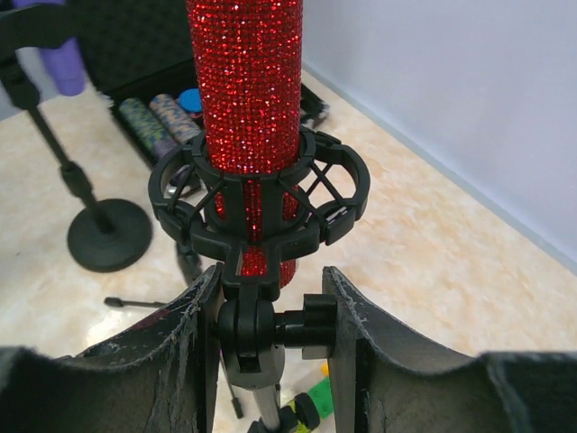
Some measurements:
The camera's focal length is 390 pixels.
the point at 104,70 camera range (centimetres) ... 59.9
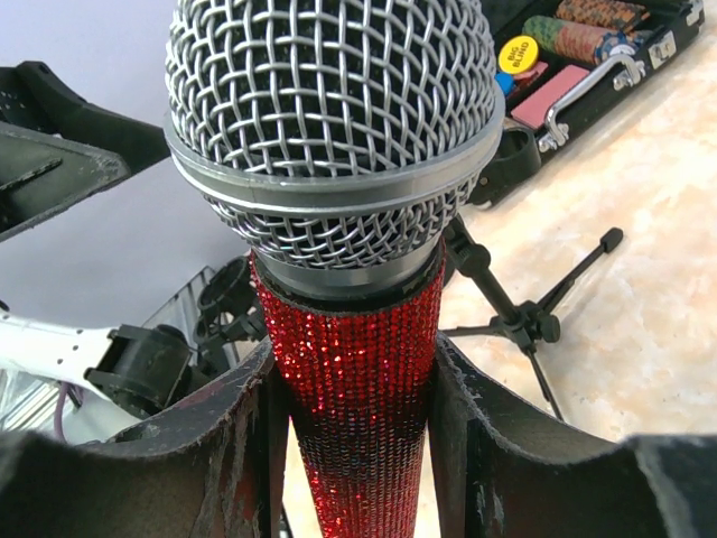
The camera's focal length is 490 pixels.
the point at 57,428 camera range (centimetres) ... 78.7
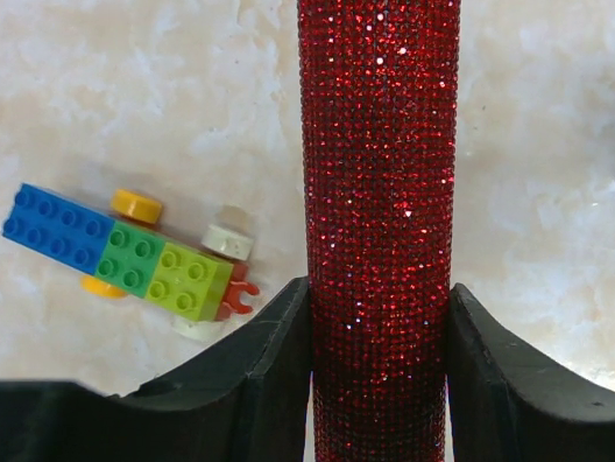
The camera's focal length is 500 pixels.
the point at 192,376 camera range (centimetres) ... 8.3
